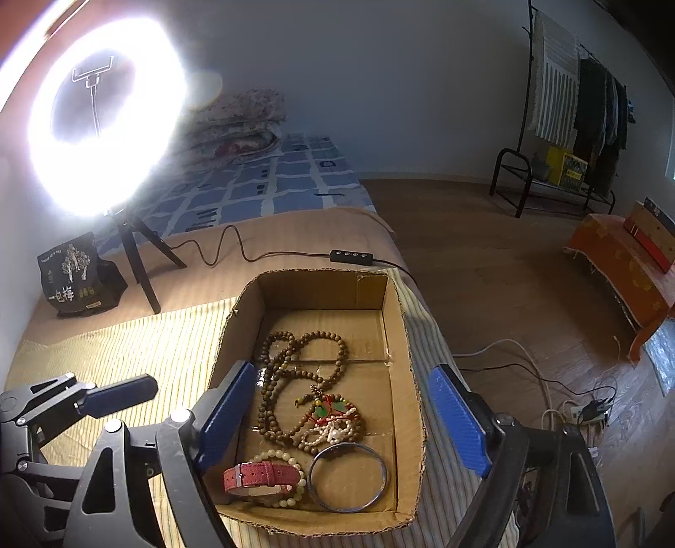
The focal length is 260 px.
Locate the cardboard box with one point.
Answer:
(411, 350)

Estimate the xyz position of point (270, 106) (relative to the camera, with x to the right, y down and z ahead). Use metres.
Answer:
(-0.279, -0.746, 0.819)

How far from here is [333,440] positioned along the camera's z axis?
210 mm

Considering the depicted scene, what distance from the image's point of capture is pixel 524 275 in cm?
89.7

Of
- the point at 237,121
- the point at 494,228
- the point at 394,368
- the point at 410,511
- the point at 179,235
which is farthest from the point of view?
the point at 494,228

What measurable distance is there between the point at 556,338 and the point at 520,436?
921 millimetres

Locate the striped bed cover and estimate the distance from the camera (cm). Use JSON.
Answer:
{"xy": [126, 350], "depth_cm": 29.0}

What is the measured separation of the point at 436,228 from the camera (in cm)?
113.9

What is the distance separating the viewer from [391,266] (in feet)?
1.37

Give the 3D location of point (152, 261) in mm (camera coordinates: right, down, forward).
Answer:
(-408, -69, 458)

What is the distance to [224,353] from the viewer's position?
9.22 inches

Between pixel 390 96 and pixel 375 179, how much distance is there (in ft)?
1.91

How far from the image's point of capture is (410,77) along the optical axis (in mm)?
1135

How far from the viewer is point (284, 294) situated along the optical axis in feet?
1.06

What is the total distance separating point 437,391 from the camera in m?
0.11

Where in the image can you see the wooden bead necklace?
(291, 371)

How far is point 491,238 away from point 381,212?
568 mm

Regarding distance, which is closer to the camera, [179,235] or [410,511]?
[410,511]

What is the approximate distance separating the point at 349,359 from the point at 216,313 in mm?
205

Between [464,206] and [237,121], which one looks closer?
[237,121]
